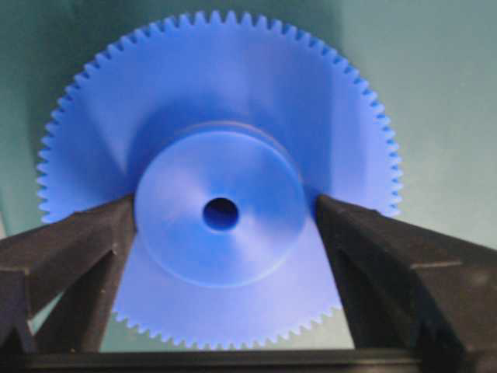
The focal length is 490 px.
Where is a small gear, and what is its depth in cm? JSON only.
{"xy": [221, 214], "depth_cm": 17.0}
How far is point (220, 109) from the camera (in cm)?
16.0
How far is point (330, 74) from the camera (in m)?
0.158
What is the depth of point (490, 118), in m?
0.179
